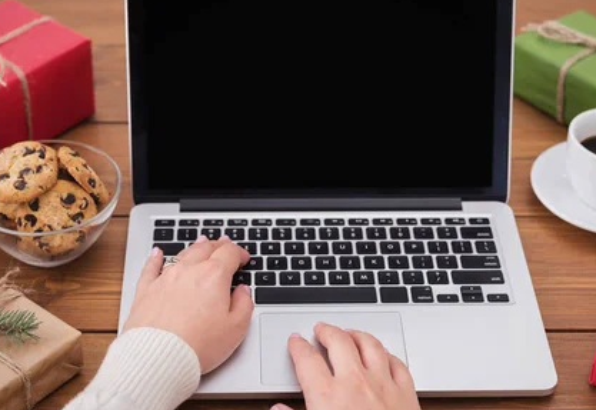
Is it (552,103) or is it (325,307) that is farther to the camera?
(552,103)

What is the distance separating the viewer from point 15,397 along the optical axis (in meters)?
0.82

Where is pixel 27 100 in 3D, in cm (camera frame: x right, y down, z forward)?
(-31, -12, 111)

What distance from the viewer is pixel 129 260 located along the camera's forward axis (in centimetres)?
99

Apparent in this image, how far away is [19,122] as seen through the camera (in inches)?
44.0

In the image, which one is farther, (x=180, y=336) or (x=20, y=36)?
(x=20, y=36)

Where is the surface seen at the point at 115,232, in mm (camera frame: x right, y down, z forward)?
(-201, 30, 1057)

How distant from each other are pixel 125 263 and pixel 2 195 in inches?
5.6

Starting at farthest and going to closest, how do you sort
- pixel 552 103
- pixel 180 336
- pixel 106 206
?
pixel 552 103, pixel 106 206, pixel 180 336

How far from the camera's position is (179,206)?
105 cm

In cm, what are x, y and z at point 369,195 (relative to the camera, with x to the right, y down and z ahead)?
(8, -1, 105)

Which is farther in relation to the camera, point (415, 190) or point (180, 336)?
point (415, 190)

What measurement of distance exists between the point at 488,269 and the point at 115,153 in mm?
479

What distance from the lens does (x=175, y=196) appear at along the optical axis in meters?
1.05

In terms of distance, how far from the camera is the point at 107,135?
1.20m

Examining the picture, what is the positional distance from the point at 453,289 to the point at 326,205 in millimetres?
176

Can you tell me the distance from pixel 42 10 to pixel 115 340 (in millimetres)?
726

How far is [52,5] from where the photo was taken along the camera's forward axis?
1433 mm

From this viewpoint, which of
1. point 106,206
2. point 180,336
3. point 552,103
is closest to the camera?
point 180,336

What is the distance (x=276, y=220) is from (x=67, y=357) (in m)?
0.27

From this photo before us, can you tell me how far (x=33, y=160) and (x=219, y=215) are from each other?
200 mm

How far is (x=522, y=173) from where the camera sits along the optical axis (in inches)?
45.2

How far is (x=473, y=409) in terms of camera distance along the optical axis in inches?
33.7
